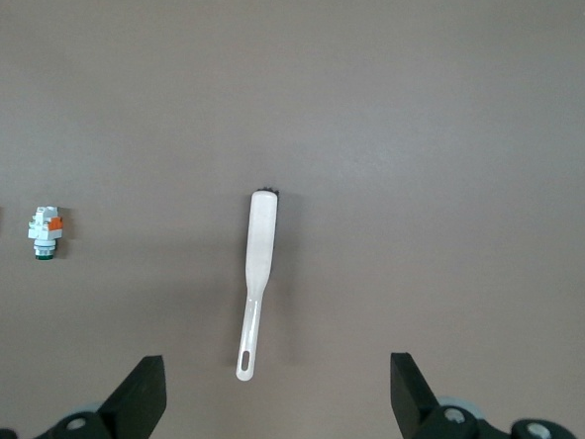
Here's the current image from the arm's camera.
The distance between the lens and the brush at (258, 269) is 574 millimetres.
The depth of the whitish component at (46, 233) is 592 millimetres.
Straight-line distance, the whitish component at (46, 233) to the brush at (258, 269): 332 millimetres.
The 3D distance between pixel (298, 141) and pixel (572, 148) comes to 433 millimetres.
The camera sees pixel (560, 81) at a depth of 580 millimetres.
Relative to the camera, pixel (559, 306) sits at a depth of 609 millimetres.
